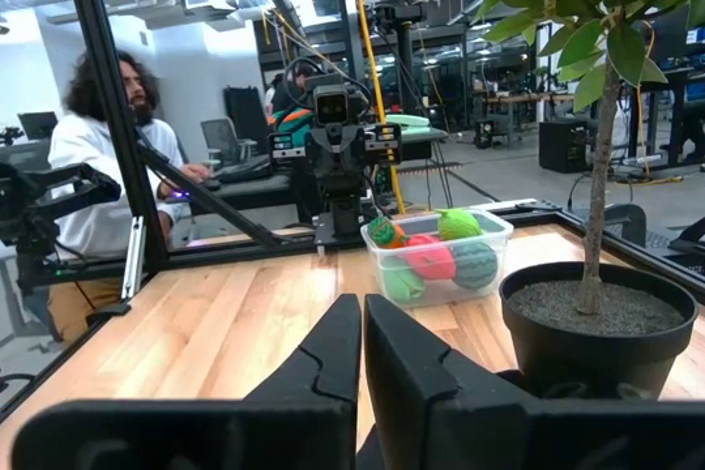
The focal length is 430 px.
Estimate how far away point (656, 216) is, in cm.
276.9
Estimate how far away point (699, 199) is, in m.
2.947
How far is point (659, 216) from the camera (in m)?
2.761
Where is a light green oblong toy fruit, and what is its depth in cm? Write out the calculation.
Pixel: (457, 223)
Opposite edges: (437, 226), (476, 220)
Apparent size = √((476 - 437)² + (226 - 220)²) = 39 px
Actual size ≈ 4.9 cm
Distance from the camera = focal length × actual size / apparent size = 430 × 4.9 / 39 = 54.0 cm
